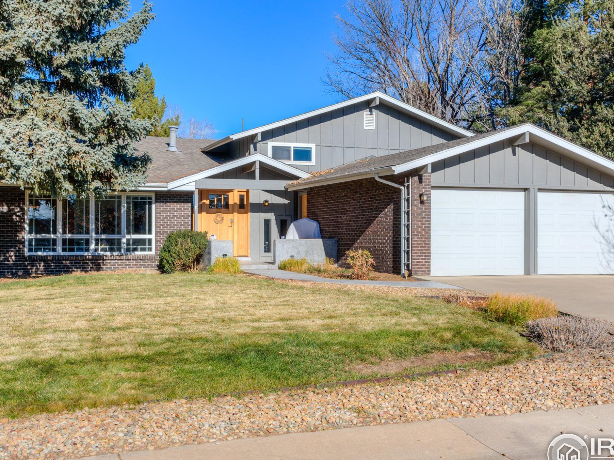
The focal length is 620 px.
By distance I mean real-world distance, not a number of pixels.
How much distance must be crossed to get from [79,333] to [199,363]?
229 cm

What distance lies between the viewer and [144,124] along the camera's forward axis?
50.2 ft

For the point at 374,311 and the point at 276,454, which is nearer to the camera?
the point at 276,454

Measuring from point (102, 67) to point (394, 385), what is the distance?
1255 cm

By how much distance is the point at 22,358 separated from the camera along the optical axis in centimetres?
655

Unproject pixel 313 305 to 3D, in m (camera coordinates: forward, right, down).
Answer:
(10.37, 0.11, 1.26)

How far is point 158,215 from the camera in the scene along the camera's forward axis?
17.8 metres

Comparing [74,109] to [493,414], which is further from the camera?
[74,109]

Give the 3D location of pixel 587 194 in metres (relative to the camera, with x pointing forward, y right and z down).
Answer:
(16.71, 7.50, -0.95)

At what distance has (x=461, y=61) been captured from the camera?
32673 mm

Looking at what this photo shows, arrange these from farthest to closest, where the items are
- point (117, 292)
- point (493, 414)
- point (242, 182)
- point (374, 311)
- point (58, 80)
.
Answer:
1. point (242, 182)
2. point (58, 80)
3. point (117, 292)
4. point (374, 311)
5. point (493, 414)

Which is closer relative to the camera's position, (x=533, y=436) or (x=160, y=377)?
(x=533, y=436)

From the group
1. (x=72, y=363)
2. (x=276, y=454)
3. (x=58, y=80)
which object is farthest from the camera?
(x=58, y=80)

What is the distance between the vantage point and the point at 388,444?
458 cm

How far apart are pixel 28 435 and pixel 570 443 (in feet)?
13.1

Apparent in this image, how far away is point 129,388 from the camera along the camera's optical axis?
5608mm

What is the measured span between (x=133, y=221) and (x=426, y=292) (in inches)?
365

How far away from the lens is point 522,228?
52.8 ft

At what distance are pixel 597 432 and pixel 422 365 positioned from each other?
6.83 ft

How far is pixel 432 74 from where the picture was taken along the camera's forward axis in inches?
1312

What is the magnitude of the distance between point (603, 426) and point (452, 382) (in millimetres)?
1447

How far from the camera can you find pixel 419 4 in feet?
108

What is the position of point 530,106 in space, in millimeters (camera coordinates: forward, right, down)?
(27982, 10066, -5575)
